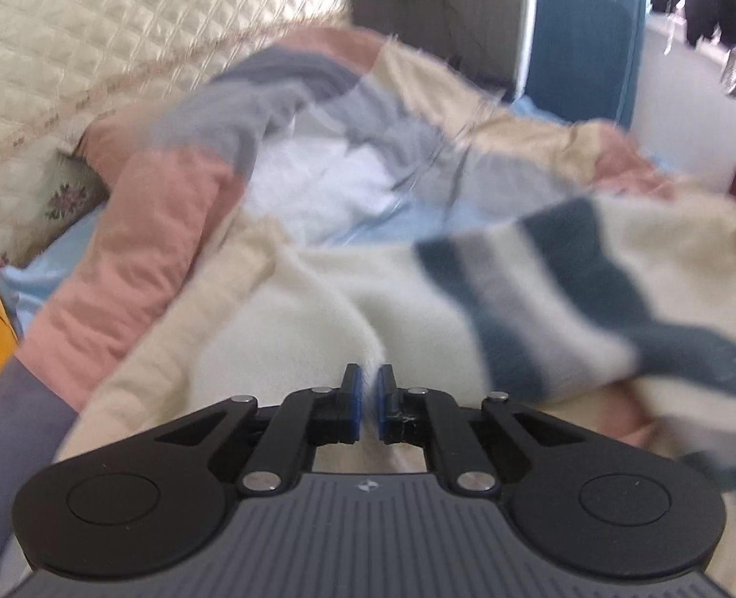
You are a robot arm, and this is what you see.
The spot at column 142, row 240 has a depth from the camera of 245mm.
In the real scene, the spot at column 142, row 240 and the spot at column 313, row 304 are separated by 157mm, point to point.
The real-world distance between the spot at column 329, row 306 and the spot at column 268, row 363 is approximately 48mm.
The range from the camera to the spot at column 268, row 363 is 182mm.
The spot at column 191, row 334 and the spot at column 280, row 88 sit about 294mm from each other.
